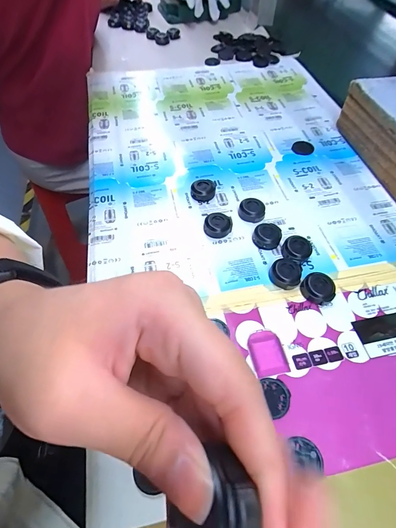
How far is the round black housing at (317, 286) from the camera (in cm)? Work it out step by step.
Opposite edges: (300, 288), (335, 288)
Real span ~ 3.4 cm
Span in the image = 335 - 300 = 35 px
Focal length ~ 290 px
Depth = focal length * real span / span in the image = 290 * 3.4 / 35 = 28.2 cm
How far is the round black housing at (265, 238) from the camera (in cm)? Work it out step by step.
Opposite edges: (252, 236), (281, 236)
Real span ~ 3.2 cm
Span in the image = 281 - 252 = 29 px
Depth = focal length * real span / span in the image = 290 * 3.2 / 29 = 32.0 cm
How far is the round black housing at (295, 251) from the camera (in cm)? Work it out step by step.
Opposite edges: (283, 243), (311, 254)
Real span ~ 3.1 cm
Span in the image = sqrt((311 - 283)**2 + (254 - 243)**2) = 30 px
Depth = focal length * real span / span in the image = 290 * 3.1 / 30 = 30.0 cm
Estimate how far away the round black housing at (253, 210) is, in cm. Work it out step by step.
Opposite edges: (238, 211), (265, 210)
Real span ~ 3.2 cm
Span in the image = sqrt((265 - 238)**2 + (211 - 210)**2) = 27 px
Depth = focal length * real span / span in the image = 290 * 3.2 / 27 = 34.4 cm
